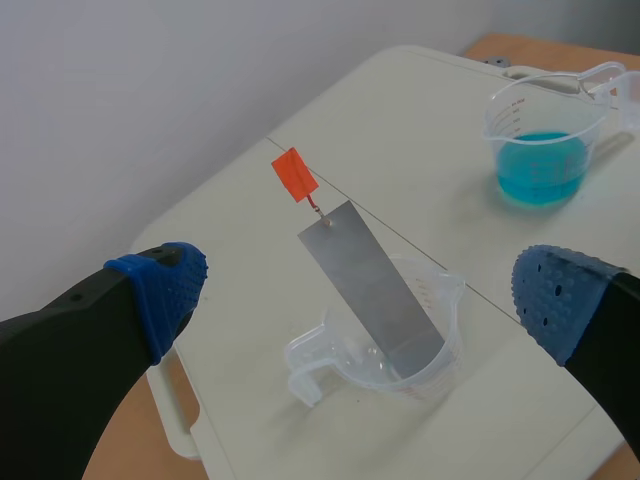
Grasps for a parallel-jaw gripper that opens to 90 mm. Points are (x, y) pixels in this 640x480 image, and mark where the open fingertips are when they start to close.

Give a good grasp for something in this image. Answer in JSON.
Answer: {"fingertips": [[276, 208], [375, 222]]}

